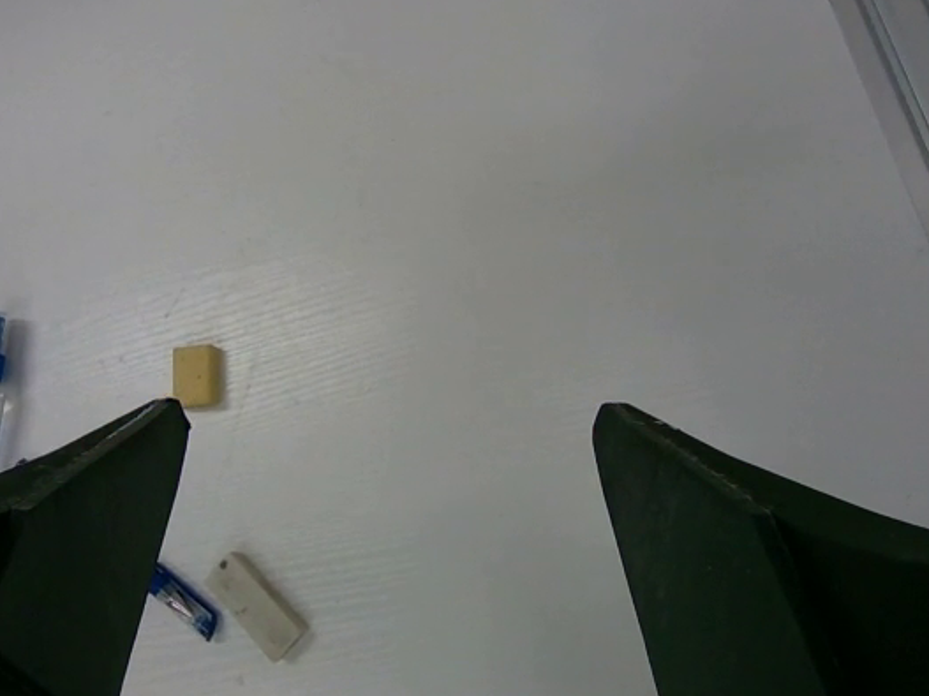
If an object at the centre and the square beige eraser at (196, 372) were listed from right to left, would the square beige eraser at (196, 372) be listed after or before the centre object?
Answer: after
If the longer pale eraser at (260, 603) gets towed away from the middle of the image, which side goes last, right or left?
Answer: right
